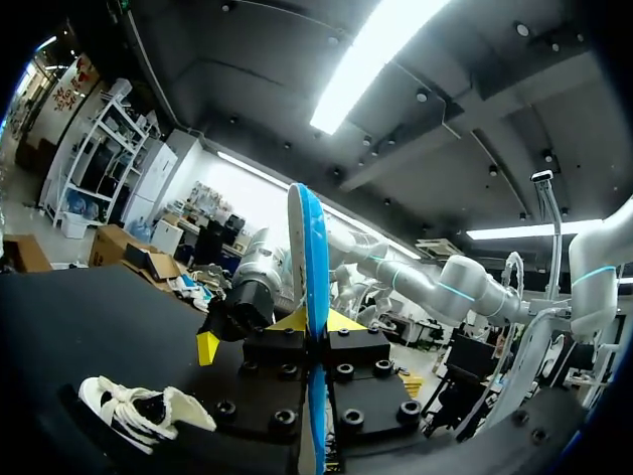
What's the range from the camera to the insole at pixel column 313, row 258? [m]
0.09 metres
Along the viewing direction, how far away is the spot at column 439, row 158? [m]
2.86 metres
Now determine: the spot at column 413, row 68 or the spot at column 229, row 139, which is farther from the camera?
The spot at column 229, row 139
